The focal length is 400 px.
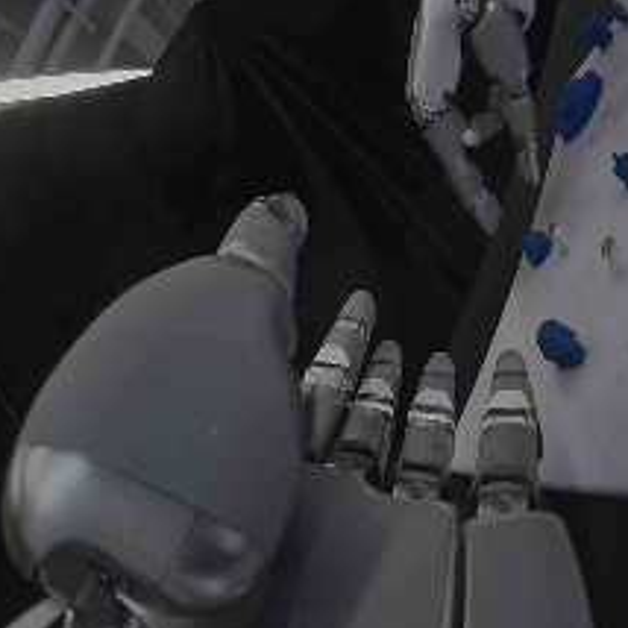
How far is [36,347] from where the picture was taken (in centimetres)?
58.7

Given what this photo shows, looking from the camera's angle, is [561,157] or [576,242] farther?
[561,157]

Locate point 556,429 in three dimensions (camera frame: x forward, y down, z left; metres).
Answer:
(0.174, 0.047, -0.115)

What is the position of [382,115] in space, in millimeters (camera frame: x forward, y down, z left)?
(1264, -517, -241)

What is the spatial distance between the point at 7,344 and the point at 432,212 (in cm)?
113.1

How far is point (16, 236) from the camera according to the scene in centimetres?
66.8

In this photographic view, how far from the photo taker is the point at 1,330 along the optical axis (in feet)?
1.824

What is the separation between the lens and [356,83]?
1293 millimetres

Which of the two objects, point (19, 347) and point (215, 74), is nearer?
point (19, 347)

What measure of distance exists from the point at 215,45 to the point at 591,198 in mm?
1461

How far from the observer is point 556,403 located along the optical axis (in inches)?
7.19

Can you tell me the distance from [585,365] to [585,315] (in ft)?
0.087

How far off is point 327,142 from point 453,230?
45.4 centimetres

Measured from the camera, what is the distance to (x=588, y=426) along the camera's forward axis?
0.505 feet

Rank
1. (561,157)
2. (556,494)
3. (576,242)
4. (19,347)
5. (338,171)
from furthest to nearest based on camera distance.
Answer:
(338,171) → (19,347) → (561,157) → (576,242) → (556,494)

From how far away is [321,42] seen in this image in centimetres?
132.8

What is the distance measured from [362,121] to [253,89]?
38.9 cm

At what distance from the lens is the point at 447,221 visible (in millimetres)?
1194

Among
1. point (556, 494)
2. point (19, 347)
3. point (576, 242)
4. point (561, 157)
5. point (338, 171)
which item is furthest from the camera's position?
point (338, 171)

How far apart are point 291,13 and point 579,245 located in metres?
1.462

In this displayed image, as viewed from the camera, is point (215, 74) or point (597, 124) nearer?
point (597, 124)

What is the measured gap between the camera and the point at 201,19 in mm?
1376

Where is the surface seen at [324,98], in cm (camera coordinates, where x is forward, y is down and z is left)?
(128.0, -58.0, -4.6)
